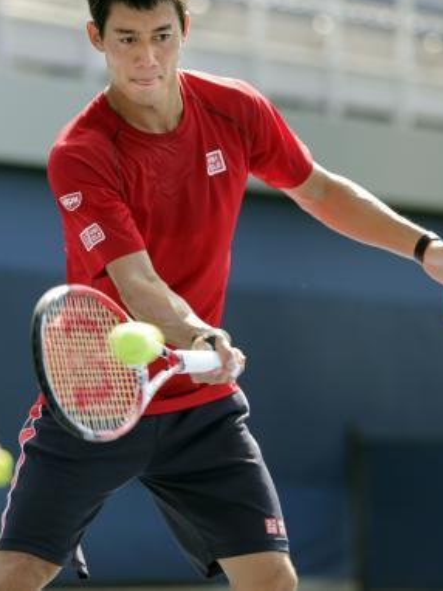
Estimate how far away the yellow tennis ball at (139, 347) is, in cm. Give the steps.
Edge pixels: (108, 343), (164, 343)
Real span ≈ 11.7 cm
Apparent span = 164 − 108 = 56 px
Focal length ≈ 3130 px
Distance = focal length × real span ÷ apparent span = 3130 × 11.7 ÷ 56 = 653.9 cm
